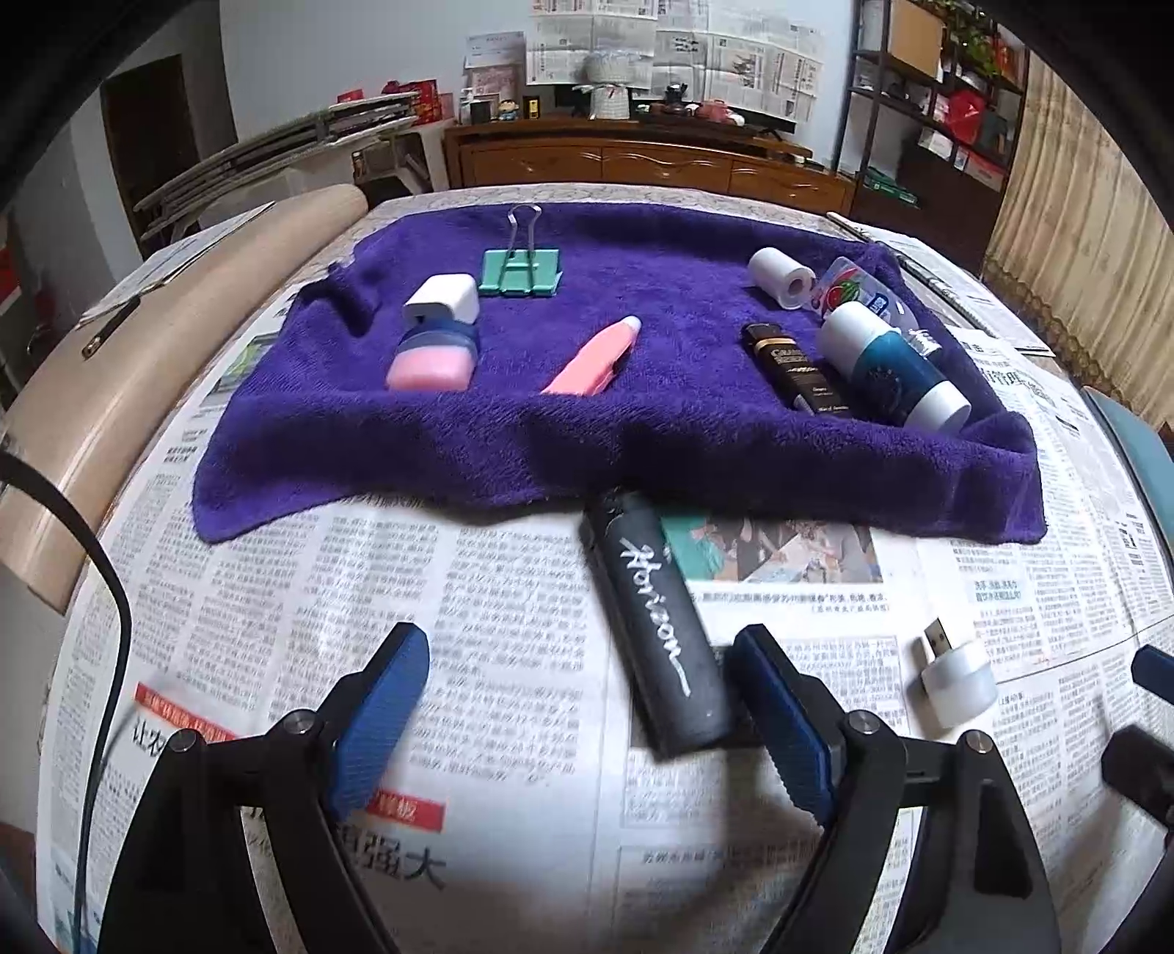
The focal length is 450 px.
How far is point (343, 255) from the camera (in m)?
0.308
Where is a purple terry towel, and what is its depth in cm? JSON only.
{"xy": [687, 425], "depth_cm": 12.0}
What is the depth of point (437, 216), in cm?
24.5
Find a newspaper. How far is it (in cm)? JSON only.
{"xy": [523, 820], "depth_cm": 9.2}
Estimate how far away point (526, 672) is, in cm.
11.5
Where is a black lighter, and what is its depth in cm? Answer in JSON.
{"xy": [662, 634], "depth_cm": 10.8}
